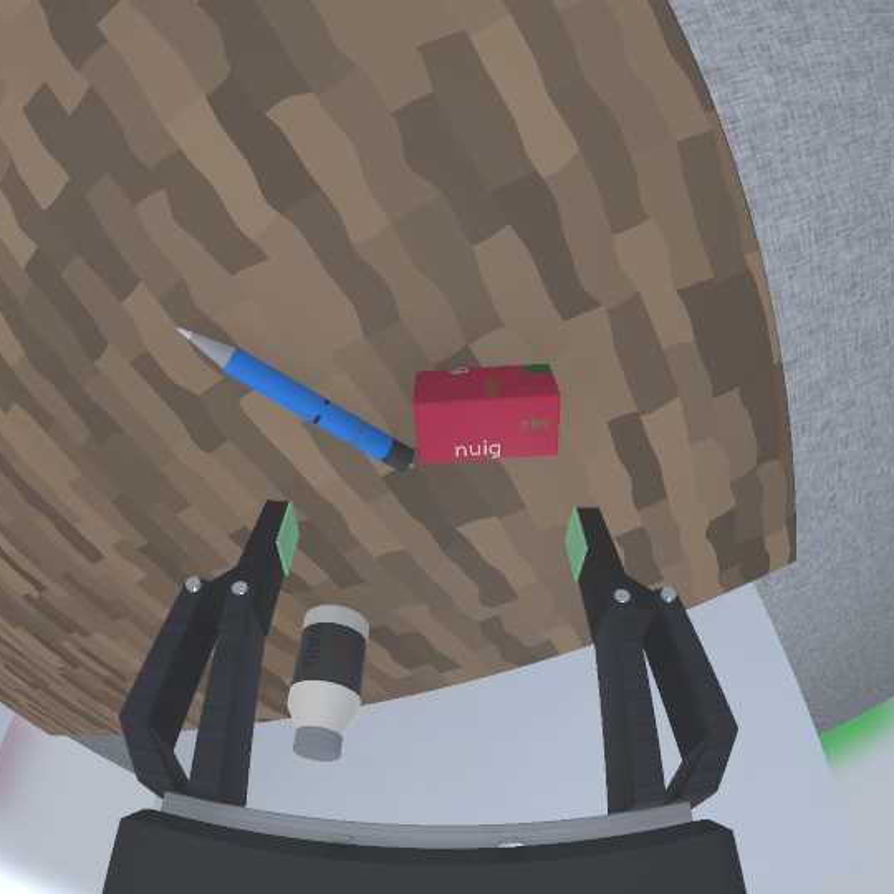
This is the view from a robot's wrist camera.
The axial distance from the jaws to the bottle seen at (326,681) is 2.7 centimeters.
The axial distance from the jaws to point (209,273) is 8.6 centimeters.
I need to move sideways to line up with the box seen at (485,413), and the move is 2.2 centimeters right.
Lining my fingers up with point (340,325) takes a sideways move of 4.2 centimeters left.
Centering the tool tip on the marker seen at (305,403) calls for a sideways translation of 6.0 centimeters left.
